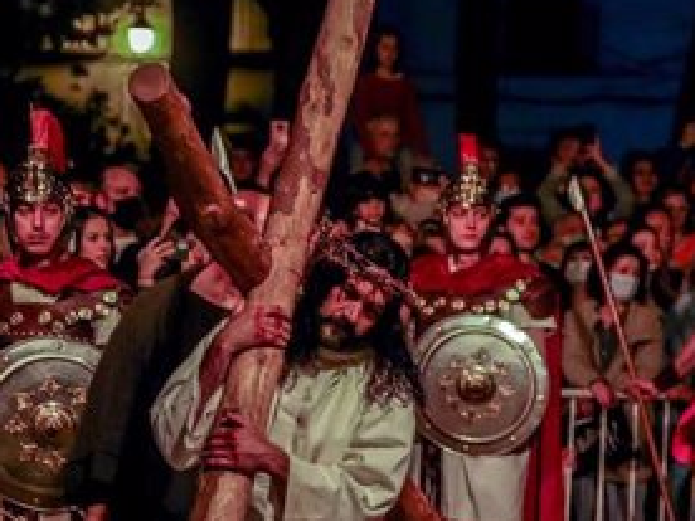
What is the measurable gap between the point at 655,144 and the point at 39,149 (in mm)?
28623

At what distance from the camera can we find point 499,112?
38.4 metres

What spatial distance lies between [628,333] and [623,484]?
0.84m

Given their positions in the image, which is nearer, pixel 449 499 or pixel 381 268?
pixel 381 268

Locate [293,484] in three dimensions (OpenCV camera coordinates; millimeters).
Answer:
(-138, 572, 6717)

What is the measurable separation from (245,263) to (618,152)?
3107 cm

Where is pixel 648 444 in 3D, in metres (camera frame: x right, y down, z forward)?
(1.51, 0.92, 13.20)

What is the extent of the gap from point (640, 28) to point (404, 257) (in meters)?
31.7

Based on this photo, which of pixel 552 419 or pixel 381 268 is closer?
pixel 381 268

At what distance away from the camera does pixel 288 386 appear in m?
7.05

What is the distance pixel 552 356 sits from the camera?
41.3ft

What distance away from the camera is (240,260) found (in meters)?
6.93

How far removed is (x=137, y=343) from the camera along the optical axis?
859 centimetres

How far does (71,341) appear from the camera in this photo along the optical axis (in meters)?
9.48

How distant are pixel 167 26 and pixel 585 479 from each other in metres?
14.6

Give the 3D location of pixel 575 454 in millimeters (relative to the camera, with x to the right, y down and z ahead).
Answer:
(1214, 1033, 14017)

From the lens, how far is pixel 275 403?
22.9 feet

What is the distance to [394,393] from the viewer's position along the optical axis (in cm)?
700

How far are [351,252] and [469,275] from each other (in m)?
4.92

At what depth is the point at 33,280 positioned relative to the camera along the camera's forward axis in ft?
32.3
